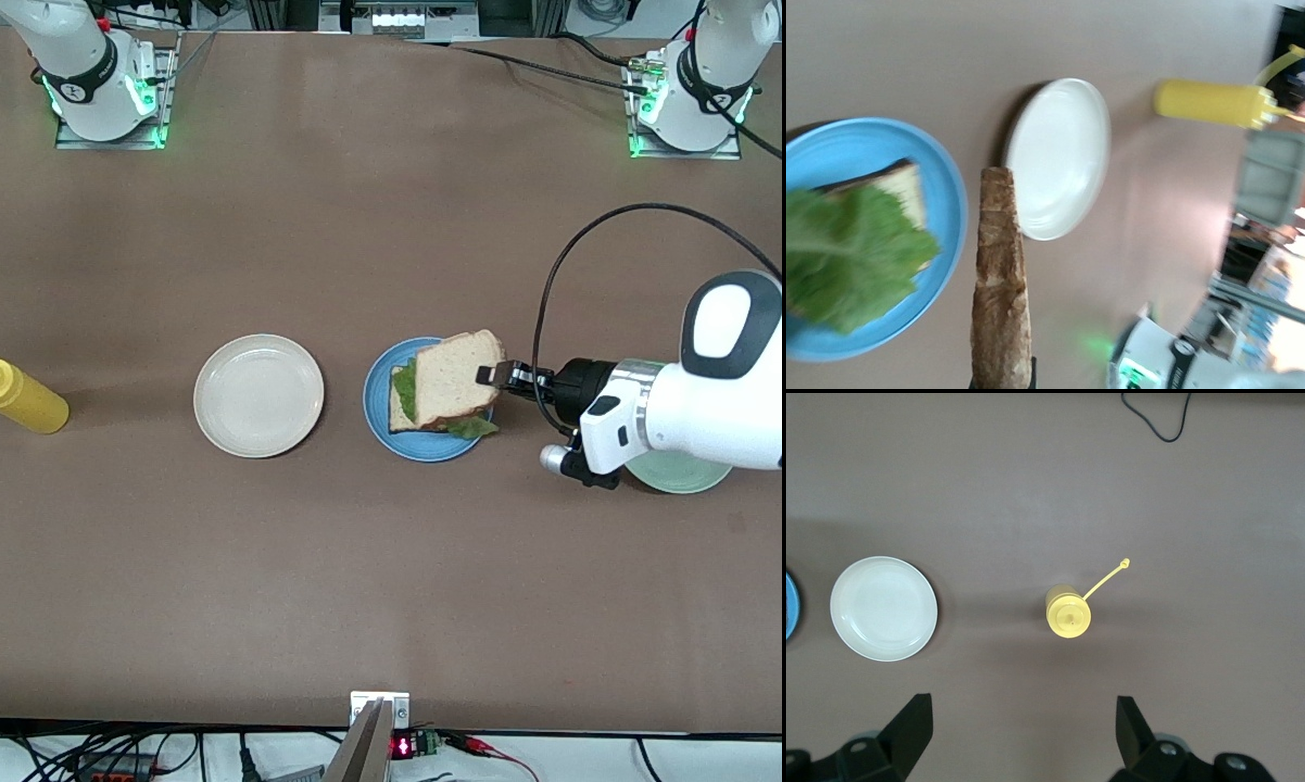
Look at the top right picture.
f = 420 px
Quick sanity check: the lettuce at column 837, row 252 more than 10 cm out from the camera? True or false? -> true
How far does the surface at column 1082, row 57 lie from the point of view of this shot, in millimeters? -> 543 mm
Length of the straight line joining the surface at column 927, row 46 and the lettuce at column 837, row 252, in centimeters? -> 18.7 cm
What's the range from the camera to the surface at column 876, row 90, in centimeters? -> 33.5 cm
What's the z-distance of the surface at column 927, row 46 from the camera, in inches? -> 14.2 in
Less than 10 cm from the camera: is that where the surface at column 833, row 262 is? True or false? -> false
